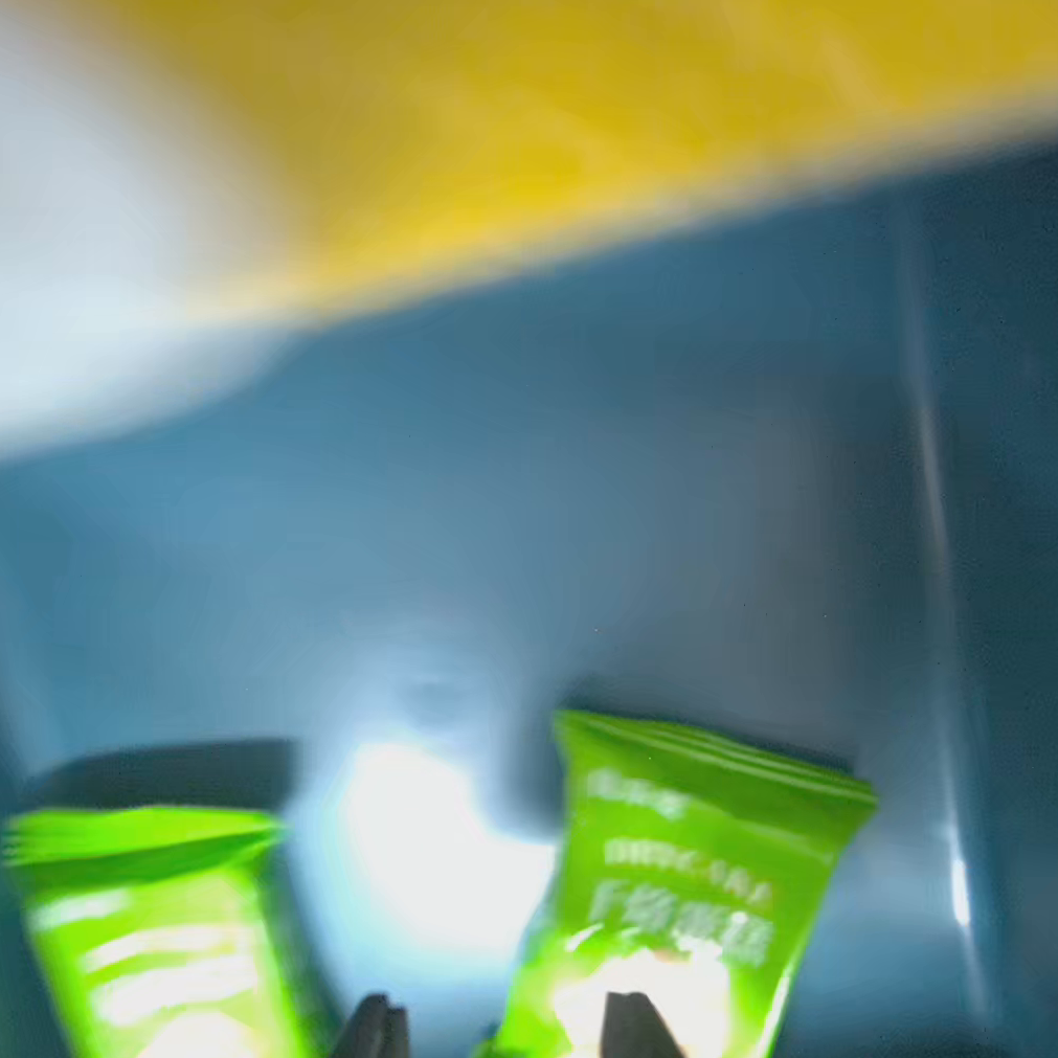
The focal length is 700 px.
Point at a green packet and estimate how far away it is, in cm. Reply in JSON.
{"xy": [148, 887], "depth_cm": 14.0}
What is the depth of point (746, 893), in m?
0.120
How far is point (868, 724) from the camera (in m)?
0.140
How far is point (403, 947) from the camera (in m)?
0.152
